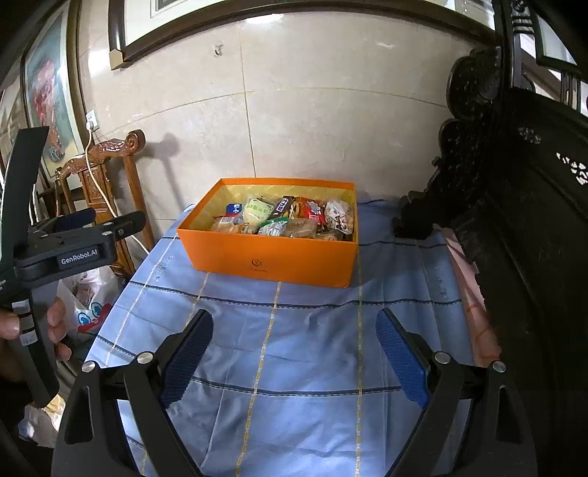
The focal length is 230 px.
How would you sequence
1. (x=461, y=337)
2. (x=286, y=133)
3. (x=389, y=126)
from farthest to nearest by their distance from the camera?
(x=286, y=133), (x=389, y=126), (x=461, y=337)

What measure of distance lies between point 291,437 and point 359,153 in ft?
1.807

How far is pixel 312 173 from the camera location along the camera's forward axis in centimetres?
52.7

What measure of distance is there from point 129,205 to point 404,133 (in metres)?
0.977

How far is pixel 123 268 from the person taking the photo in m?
0.678

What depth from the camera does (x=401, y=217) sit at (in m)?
0.476

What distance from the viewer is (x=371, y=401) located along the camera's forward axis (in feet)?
0.864

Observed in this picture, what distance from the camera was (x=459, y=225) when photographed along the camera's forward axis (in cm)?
42.3

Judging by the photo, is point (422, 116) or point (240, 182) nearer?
point (422, 116)

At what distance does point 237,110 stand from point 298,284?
0.414 m

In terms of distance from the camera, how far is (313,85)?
37.6 centimetres

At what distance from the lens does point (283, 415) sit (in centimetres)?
25.9

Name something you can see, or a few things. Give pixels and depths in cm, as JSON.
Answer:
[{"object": "orange box", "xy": [265, 257], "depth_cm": 38.7}, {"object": "blue checked cloth", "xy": [294, 330], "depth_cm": 36.3}]

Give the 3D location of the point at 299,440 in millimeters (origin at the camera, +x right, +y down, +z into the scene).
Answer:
(9, 260, 230)

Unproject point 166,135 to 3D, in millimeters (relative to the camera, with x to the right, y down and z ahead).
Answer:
(-359, -328, 511)

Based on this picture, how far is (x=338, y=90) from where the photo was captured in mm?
372

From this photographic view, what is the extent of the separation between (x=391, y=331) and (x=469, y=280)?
1.397ft

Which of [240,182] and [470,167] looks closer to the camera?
[470,167]
